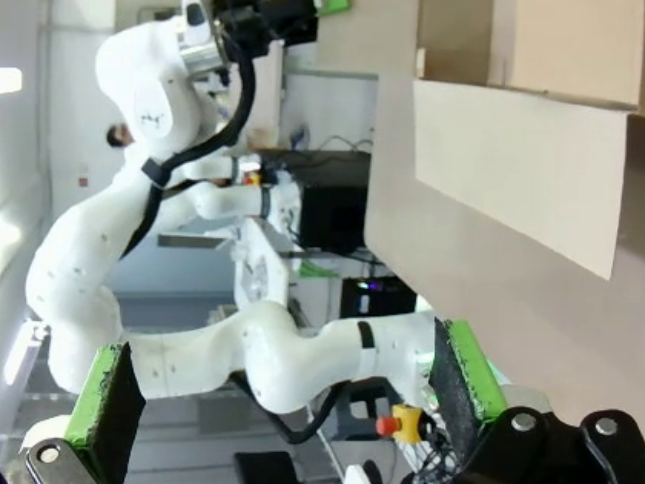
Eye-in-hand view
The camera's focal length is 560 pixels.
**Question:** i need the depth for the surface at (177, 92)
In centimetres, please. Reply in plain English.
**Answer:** Relative to the camera, the surface at (177, 92) sits at a depth of 68 cm.

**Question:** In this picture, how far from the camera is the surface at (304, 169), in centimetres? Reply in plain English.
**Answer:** Looking through the camera, the surface at (304, 169) is about 233 cm away.

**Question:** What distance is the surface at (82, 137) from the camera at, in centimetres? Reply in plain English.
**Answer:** The z-distance from the camera to the surface at (82, 137) is 602 cm.

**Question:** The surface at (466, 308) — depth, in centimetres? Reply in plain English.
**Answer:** The distance between the lens and the surface at (466, 308) is 75 cm.

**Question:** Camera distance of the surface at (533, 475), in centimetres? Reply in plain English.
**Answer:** The camera sees the surface at (533, 475) at a depth of 10 cm.

